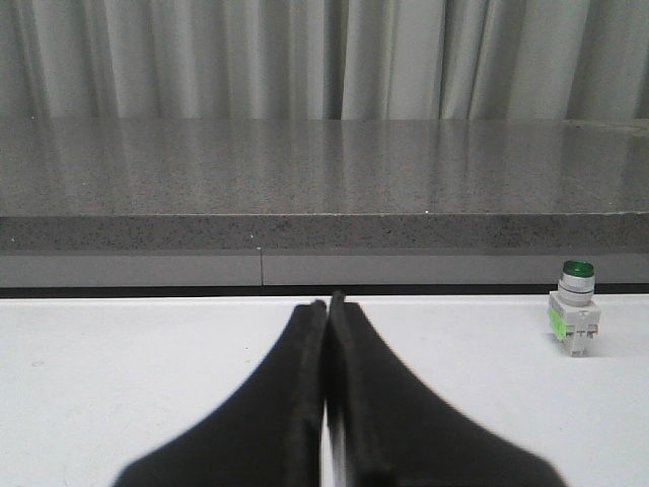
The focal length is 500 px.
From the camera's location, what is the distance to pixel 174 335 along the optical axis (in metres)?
0.477

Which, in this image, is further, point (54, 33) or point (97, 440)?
point (54, 33)

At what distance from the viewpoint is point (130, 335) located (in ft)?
1.563

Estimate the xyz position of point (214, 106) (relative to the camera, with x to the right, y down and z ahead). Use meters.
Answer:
(-0.255, -0.264, 1.147)

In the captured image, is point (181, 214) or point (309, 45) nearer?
point (181, 214)

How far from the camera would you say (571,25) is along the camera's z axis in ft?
3.586

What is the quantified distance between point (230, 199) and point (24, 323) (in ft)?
0.776

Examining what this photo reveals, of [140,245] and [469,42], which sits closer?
[140,245]

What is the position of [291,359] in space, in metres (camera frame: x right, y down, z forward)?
(-0.006, 0.026, 0.092)

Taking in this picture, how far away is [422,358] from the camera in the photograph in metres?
0.443

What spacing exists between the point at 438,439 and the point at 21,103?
130.8 centimetres

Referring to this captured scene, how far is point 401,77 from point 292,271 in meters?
0.699

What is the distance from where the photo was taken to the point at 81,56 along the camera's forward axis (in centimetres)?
111.1

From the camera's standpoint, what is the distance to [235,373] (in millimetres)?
422

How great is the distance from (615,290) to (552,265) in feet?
0.257

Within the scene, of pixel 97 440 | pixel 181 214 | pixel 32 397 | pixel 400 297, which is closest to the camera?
pixel 97 440

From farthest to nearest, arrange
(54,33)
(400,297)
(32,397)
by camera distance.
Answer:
(54,33), (400,297), (32,397)

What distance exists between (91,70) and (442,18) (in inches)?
30.75

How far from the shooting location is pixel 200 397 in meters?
0.395

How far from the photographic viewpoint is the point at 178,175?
2.173 ft

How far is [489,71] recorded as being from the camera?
3.610ft

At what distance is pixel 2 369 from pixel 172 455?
0.456 metres

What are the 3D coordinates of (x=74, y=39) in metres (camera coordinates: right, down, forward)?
(-0.546, -0.396, 1.092)
